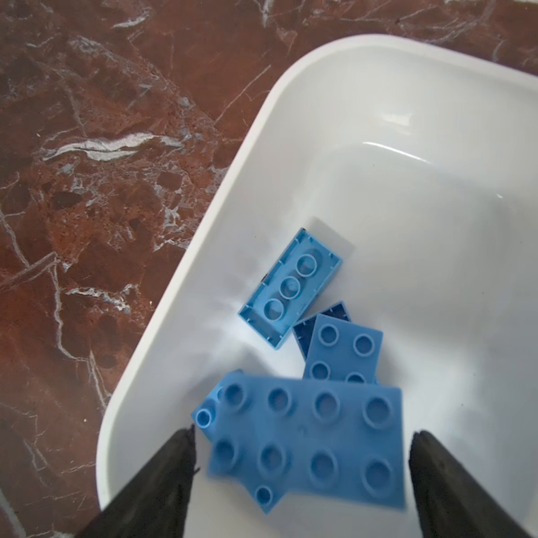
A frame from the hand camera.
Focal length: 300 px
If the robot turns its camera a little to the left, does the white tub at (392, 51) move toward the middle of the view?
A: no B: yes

A

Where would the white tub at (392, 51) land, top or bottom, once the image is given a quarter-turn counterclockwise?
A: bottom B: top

B

